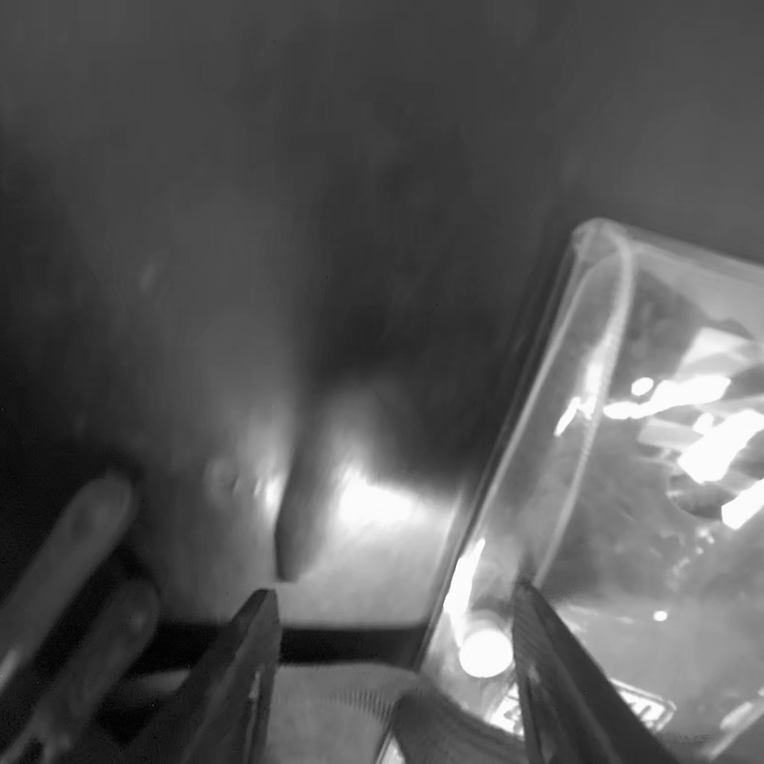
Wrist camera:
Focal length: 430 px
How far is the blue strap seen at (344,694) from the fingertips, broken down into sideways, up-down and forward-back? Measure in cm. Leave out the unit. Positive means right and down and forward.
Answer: [-1.1, 3.8, 0.5]
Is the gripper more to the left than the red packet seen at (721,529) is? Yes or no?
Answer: yes
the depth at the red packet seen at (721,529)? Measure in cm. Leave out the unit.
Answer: 9.0
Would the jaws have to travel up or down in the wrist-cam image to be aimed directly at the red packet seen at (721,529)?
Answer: up
